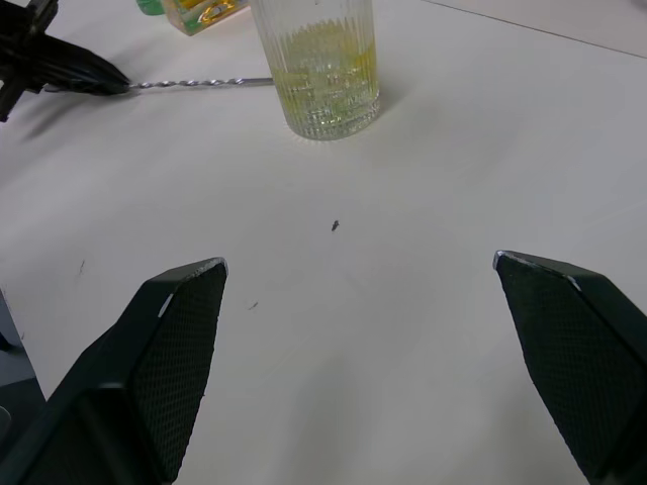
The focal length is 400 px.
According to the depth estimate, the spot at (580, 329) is 7 cm from the camera.
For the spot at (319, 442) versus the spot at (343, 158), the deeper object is the spot at (343, 158).
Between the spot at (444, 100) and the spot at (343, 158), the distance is 8 cm.
